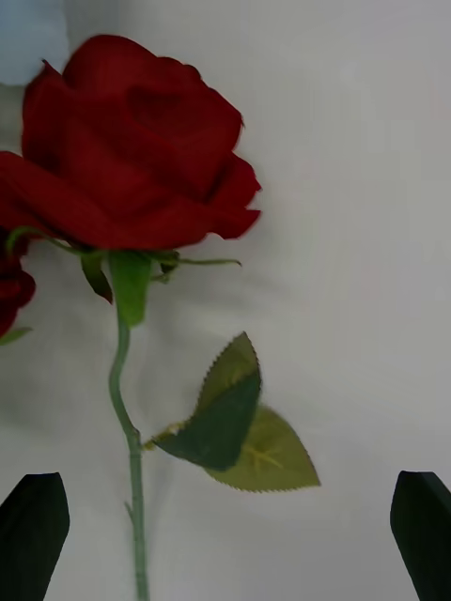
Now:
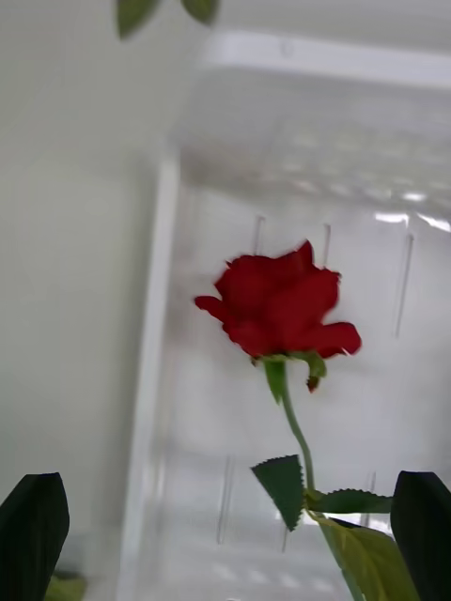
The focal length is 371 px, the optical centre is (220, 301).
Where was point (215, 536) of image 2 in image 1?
out of view
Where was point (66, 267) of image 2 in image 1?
out of view
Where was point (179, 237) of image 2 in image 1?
out of view
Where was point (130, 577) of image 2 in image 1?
out of view
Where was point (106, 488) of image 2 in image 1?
out of view
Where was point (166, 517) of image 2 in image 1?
out of view
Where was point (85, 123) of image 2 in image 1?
out of view
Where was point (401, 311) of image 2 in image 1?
out of view
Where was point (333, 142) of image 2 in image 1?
out of view
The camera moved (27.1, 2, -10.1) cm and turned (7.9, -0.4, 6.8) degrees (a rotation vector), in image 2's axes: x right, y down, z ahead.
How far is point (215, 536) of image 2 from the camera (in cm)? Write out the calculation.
Match in image 1: out of view, so can't triangulate
Estimated depth: about 28.3 cm
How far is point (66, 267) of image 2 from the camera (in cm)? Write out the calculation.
Match in image 1: out of view, so can't triangulate
Estimated depth: about 27.5 cm
